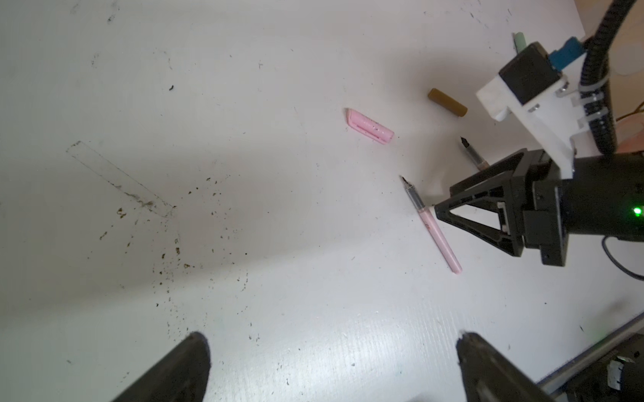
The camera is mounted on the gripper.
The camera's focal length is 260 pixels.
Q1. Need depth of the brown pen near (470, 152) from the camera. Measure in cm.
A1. About 32.6 cm

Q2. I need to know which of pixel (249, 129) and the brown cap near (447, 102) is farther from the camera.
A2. The brown cap near (447, 102)

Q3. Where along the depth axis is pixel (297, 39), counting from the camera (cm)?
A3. About 28.7 cm

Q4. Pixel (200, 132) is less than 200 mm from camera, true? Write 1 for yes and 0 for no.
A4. 0

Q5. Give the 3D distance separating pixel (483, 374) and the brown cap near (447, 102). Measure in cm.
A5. About 32.2 cm

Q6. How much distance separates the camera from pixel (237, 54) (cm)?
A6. About 26.3 cm

